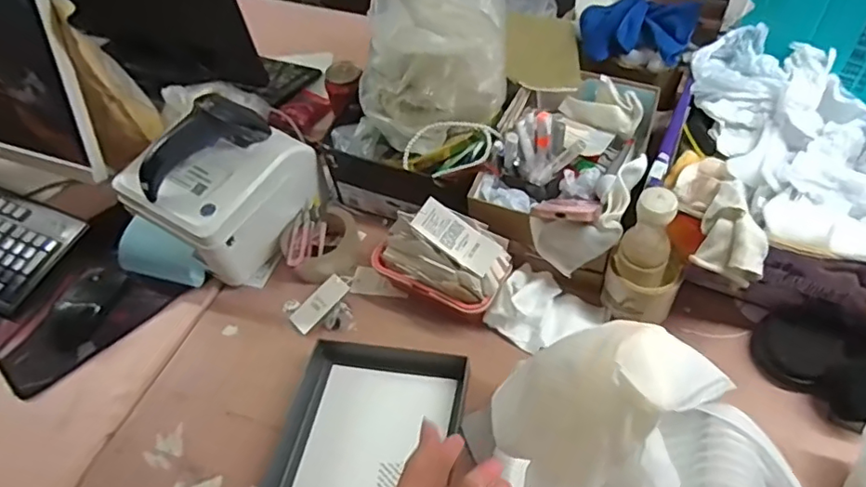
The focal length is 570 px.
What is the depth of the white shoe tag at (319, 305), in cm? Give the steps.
Endpoints: (294, 329), (346, 280)
Physical size ≈ 9.0 cm
Size in the image = √((346 - 294)² + (329 - 280)²) = 71 px
Depth = focal length × physical size / size in the image = 570 × 9.0 / 71 = 72.3 cm
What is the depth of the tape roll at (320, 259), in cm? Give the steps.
Endpoints: (287, 265), (359, 231)
Physical size ≈ 10.7 cm
Size in the image = √((359 - 287)² + (265 - 231)²) = 80 px
Depth = focal length × physical size / size in the image = 570 × 10.7 / 80 = 76.2 cm
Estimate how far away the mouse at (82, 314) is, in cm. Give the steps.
Endpoints: (115, 267), (57, 349)
Physical size ≈ 12.6 cm
Size in the image = √((115 - 57)² + (349 - 267)²) = 100 px
Depth = focal length × physical size / size in the image = 570 × 12.6 / 100 = 71.8 cm
